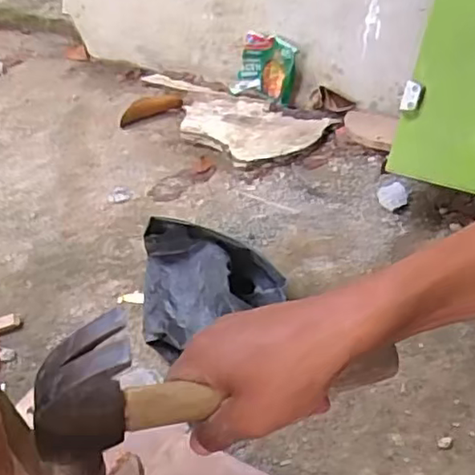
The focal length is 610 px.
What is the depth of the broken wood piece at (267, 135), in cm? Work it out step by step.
Edges: (184, 107), (323, 138)
Physical size ≈ 25.9 cm
Size in pixels = √((323 − 184)² + (138 − 107)²) = 142 px
Depth = focal length × physical size / size in pixels = 610 × 25.9 / 142 = 111.3 cm
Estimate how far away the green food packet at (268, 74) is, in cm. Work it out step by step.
Edges: (280, 36), (264, 96)
Physical size ≈ 11.7 cm
Size in pixels = √((280 − 264)² + (96 − 36)²) = 62 px
Depth = focal length × physical size / size in pixels = 610 × 11.7 / 62 = 115.1 cm
